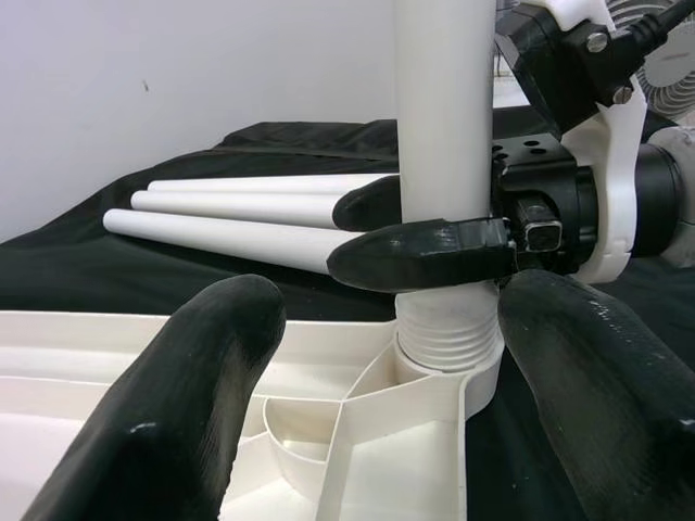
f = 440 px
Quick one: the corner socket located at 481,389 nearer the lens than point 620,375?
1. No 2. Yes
1
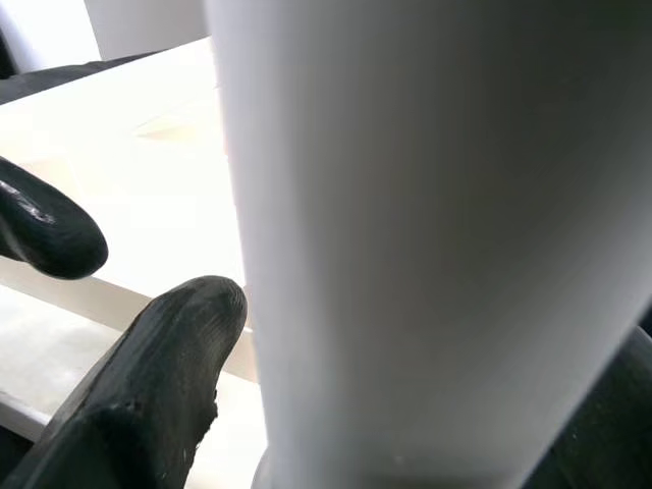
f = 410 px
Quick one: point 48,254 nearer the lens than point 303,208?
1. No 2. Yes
1
